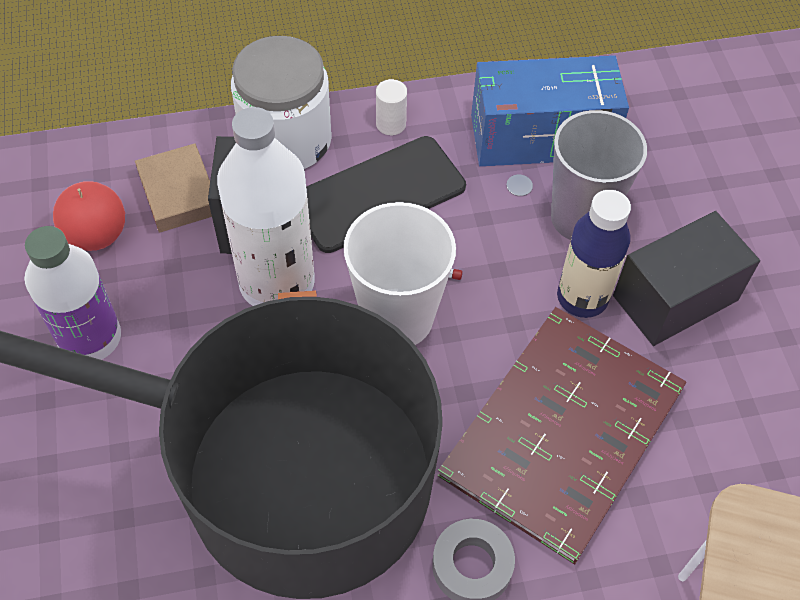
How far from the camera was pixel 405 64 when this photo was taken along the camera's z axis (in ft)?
7.276

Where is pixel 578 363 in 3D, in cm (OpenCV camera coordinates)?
(15.0, 5.3, 89.4)

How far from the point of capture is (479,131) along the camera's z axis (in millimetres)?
999

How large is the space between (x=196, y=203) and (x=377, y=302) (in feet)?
0.755

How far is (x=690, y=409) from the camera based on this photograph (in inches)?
34.92

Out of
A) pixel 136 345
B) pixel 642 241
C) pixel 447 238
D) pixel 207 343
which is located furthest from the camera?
pixel 642 241

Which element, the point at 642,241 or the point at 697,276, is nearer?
the point at 697,276

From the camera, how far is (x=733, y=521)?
673 mm

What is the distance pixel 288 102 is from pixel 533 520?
1.349 feet

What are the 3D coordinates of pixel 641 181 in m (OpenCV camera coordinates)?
(0.230, -0.113, 1.012)

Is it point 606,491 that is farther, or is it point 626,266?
point 626,266

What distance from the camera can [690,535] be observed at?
830mm

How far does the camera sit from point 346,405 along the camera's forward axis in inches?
34.61

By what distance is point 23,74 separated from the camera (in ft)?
7.169

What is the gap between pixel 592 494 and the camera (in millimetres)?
834

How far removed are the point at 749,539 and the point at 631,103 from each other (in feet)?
1.727

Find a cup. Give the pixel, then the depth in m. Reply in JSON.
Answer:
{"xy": [400, 264], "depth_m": 0.914}

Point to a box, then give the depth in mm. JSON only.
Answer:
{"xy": [175, 187], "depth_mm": 973}

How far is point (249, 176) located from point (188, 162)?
0.724 ft
